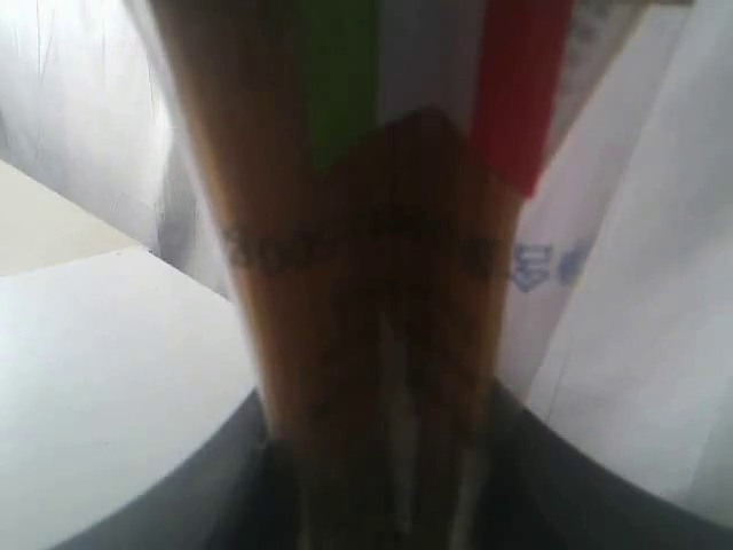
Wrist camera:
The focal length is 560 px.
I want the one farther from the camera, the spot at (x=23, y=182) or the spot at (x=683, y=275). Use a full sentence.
Seen from the camera, of the spot at (x=23, y=182) and the spot at (x=683, y=275) the further one is the spot at (x=23, y=182).
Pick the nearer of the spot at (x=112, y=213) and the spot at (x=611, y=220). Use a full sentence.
In the comparison between the spot at (x=112, y=213) and the spot at (x=611, y=220), the closer to the camera is the spot at (x=611, y=220).
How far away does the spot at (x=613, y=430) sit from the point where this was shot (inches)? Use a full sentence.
The distance between the lens and the spot at (x=613, y=430) is 25.9 inches.
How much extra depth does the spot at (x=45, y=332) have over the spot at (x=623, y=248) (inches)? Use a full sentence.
From the camera, the spot at (x=45, y=332) is more distant than the spot at (x=623, y=248) by 8.3 inches.
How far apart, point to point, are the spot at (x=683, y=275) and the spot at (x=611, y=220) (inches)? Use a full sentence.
The straight-line distance between the spot at (x=683, y=275) and the spot at (x=611, y=220) is 3.5 inches.
